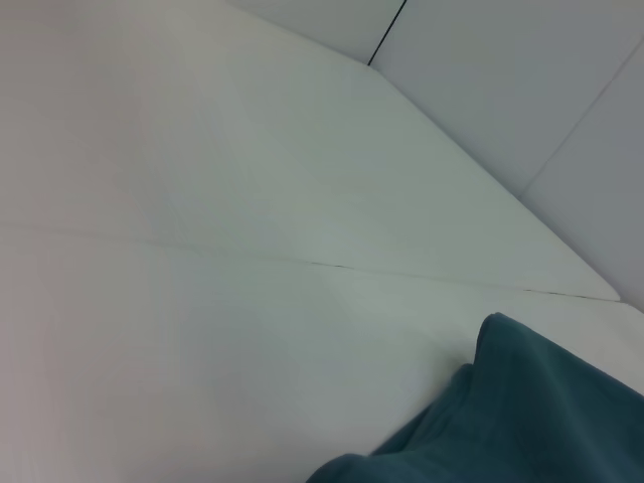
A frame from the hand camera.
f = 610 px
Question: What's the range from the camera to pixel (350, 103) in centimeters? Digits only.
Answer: 80.8

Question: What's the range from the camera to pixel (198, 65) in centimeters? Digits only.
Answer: 60.6

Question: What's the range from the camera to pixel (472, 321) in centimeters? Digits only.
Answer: 45.3

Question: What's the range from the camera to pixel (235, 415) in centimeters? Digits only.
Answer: 25.7

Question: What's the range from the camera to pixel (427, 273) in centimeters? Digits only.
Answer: 48.4

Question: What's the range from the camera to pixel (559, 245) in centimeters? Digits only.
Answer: 77.9

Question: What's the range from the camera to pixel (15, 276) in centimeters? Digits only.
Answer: 25.8

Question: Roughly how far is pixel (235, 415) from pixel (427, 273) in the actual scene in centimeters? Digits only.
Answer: 26.2

